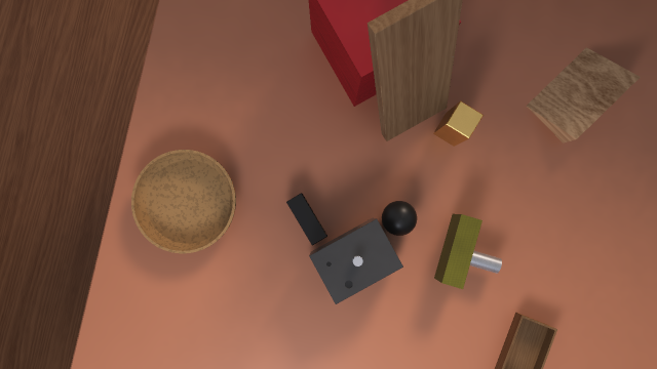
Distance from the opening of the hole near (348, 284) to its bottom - 0.004 m
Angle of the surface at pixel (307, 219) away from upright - 90 deg
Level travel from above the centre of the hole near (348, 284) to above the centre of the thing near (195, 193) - 0.205 m
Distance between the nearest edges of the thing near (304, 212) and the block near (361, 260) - 0.006 m
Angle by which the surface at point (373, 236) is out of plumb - 90 deg
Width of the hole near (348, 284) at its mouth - 0.008 m
